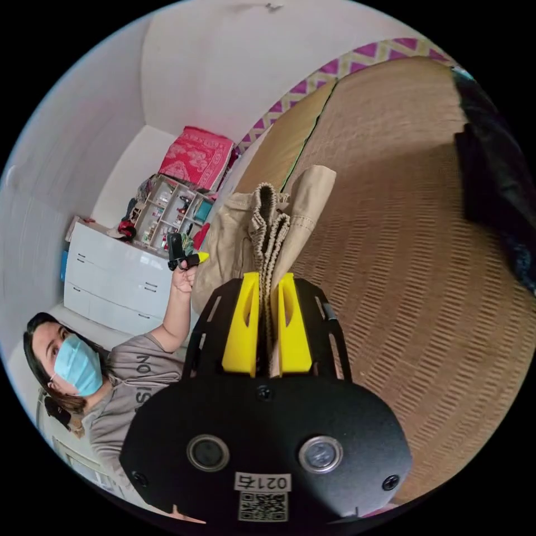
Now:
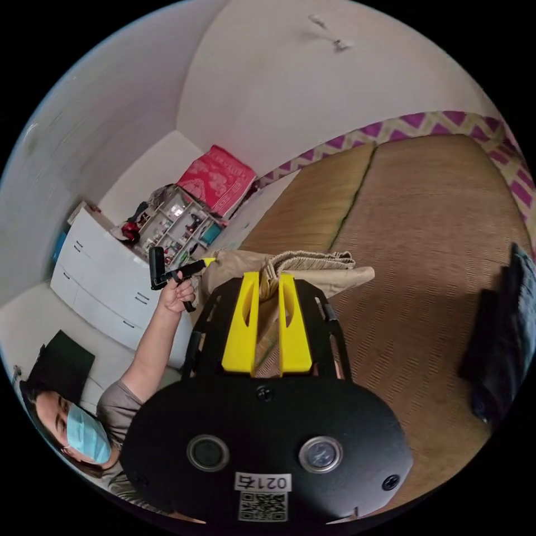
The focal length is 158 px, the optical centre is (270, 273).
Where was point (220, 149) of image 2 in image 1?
[193, 128]
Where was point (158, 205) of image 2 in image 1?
[146, 197]
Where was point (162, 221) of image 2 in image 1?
[154, 211]
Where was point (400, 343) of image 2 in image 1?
[371, 208]
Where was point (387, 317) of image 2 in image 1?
[353, 193]
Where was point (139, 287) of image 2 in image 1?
[146, 277]
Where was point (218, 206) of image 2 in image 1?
[203, 181]
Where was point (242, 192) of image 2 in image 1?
[224, 162]
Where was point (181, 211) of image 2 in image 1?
[169, 196]
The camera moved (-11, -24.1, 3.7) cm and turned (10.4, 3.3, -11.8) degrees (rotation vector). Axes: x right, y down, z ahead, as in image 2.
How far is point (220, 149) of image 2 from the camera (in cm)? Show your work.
In image 1: (193, 128)
Lens distortion: too large to triangulate
Depth by eye ~ 254.2 cm
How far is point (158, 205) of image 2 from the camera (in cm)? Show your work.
In image 1: (146, 197)
Lens distortion: too large to triangulate
Depth by eye ~ 258.2 cm
